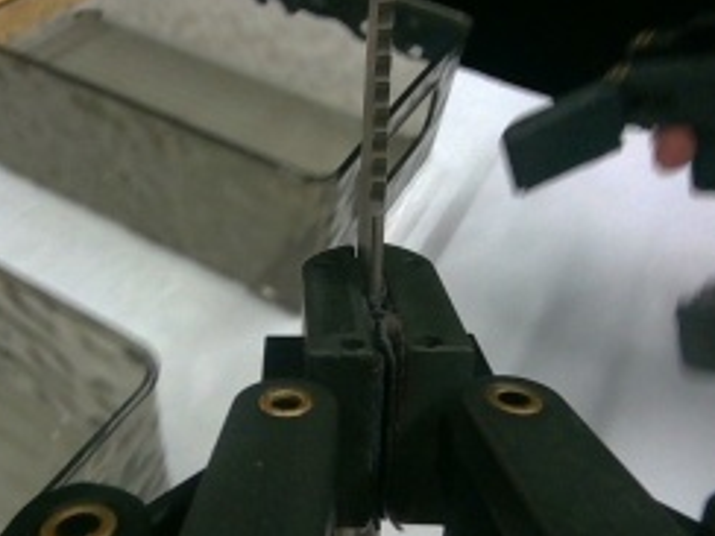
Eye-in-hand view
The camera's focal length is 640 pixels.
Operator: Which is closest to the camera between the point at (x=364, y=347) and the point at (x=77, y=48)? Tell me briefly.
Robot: Looks like the point at (x=364, y=347).
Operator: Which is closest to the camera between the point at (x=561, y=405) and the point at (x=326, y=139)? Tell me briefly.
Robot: Looks like the point at (x=561, y=405).
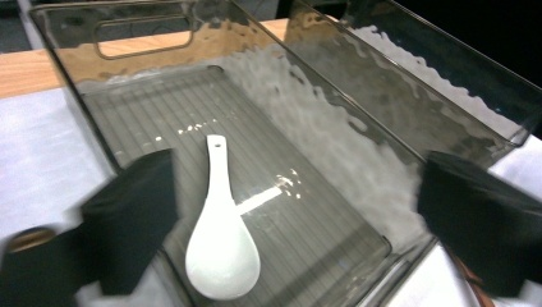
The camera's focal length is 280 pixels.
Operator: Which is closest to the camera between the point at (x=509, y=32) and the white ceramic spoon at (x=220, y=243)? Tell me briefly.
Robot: Looks like the white ceramic spoon at (x=220, y=243).
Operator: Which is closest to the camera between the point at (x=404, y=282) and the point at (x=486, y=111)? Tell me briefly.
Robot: Looks like the point at (x=404, y=282).
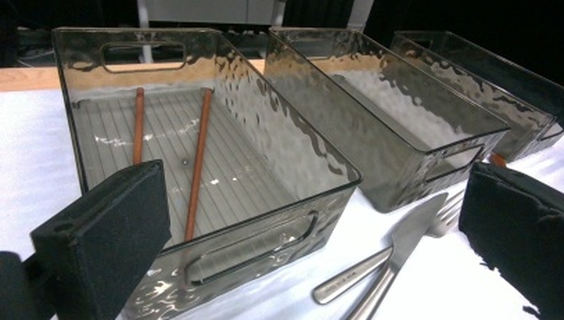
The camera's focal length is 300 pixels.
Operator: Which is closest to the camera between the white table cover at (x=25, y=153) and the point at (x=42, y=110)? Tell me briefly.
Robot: Looks like the white table cover at (x=25, y=153).
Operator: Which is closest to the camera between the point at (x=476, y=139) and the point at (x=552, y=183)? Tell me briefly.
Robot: Looks like the point at (x=476, y=139).
